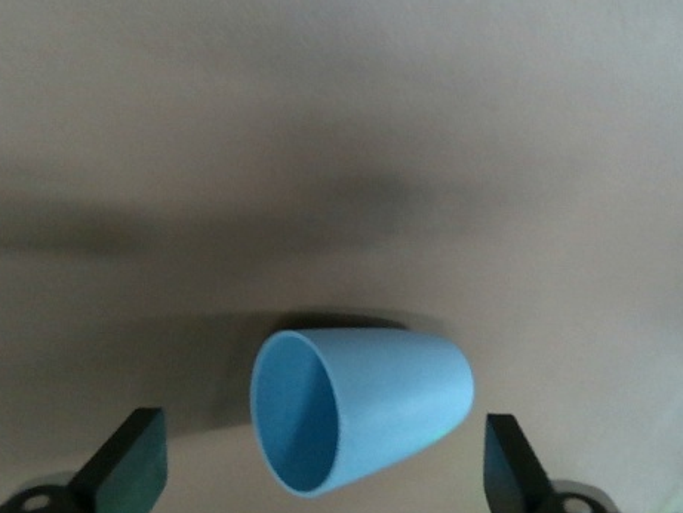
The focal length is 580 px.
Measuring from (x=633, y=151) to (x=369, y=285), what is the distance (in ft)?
0.681

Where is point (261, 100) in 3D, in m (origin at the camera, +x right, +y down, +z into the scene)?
(-0.033, -0.064, 0.235)

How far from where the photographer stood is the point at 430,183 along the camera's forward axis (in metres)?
0.304

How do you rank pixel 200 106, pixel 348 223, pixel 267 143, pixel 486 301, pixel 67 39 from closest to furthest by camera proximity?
pixel 67 39
pixel 200 106
pixel 267 143
pixel 348 223
pixel 486 301

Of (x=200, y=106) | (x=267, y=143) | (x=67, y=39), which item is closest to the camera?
(x=67, y=39)

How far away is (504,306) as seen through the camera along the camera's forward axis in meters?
0.397

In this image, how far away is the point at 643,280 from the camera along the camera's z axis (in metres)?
0.478

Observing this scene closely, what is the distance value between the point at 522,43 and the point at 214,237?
181mm

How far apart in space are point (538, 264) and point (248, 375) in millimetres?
209

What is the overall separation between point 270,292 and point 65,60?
0.142 m

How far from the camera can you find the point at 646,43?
32.7 cm

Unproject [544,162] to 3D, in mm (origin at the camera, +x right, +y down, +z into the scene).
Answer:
(122, -57, 339)

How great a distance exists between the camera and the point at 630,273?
460 millimetres

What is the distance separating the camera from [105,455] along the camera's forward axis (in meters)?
0.131

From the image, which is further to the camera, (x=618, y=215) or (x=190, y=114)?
(x=618, y=215)

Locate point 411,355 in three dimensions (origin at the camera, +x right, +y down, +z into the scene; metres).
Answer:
(0.036, 0.051, 0.299)

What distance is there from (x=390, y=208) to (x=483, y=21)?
4.02 inches

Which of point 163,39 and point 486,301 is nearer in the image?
point 163,39

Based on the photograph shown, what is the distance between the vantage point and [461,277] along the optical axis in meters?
0.358

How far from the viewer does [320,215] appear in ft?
0.922

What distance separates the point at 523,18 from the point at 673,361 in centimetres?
48.2

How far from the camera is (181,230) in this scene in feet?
0.820

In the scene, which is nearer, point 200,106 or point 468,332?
point 200,106
